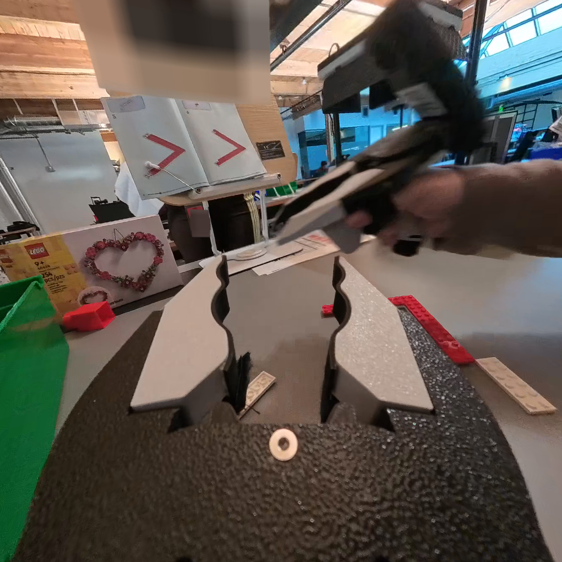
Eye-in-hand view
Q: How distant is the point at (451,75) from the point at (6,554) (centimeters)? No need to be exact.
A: roughly 37 centimeters
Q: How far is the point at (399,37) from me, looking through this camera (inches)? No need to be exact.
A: roughly 6 inches
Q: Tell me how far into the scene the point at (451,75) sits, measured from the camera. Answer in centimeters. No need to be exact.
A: roughly 17 centimeters
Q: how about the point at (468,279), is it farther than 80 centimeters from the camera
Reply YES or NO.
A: NO
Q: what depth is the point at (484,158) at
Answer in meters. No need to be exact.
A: roughly 1.52 meters
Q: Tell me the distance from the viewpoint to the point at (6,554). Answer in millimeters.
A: roughly 109 millimeters
